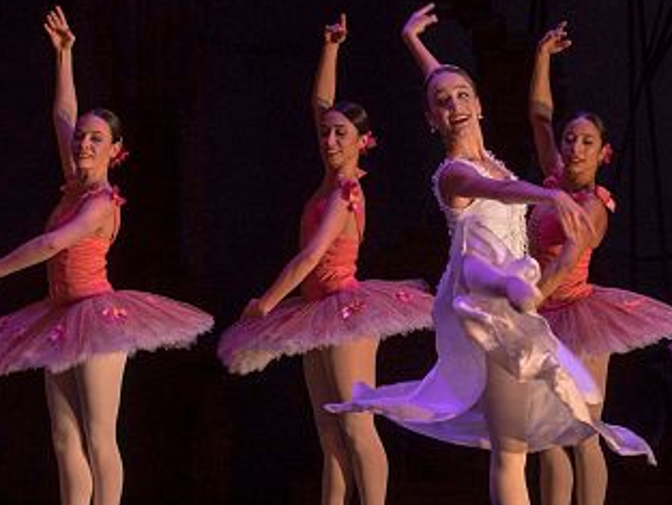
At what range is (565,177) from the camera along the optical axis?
541 inches

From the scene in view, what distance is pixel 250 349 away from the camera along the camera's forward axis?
1366 cm

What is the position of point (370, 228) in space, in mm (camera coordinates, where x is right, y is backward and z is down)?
(176, -24840, -121)

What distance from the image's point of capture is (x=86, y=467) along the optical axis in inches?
533

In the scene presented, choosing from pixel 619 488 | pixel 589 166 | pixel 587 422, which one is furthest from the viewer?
pixel 619 488

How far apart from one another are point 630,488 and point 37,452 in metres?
4.05

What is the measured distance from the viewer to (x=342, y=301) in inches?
535

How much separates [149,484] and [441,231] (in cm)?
224

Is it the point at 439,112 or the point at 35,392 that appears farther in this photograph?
the point at 35,392

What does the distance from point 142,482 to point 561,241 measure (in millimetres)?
9147

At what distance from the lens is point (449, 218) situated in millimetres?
11701

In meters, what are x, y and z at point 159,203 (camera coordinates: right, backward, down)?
(-0.84, -23.33, -0.24)

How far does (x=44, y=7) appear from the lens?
76.7 feet

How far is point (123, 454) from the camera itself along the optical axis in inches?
892

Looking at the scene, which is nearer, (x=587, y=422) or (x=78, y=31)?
(x=587, y=422)

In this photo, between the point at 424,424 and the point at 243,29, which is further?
the point at 243,29

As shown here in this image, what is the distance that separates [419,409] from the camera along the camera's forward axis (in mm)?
11509

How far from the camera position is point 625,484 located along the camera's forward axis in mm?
20375

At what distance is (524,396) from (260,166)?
43.1ft

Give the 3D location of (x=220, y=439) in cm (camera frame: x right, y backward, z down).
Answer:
(-56, -2351, 90)

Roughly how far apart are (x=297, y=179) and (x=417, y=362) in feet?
11.0

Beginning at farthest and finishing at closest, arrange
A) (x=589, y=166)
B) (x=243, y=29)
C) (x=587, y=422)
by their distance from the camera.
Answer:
(x=243, y=29) > (x=589, y=166) > (x=587, y=422)

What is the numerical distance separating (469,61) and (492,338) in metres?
13.4
